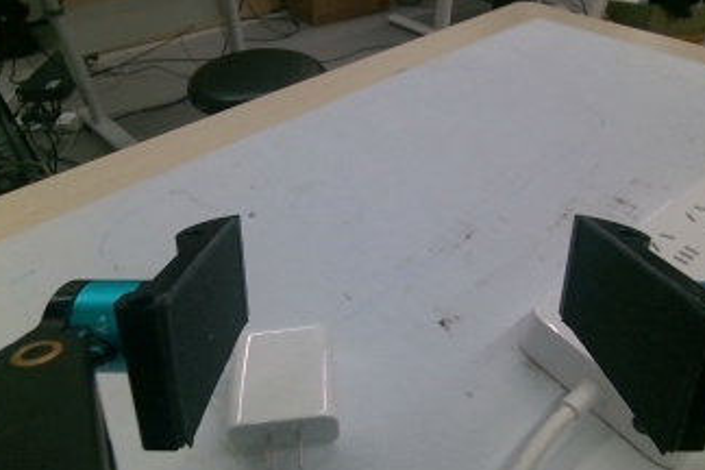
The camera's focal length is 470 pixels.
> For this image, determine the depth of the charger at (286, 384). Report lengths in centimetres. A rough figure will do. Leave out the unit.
21
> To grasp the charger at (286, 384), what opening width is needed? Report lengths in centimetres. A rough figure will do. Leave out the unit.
4
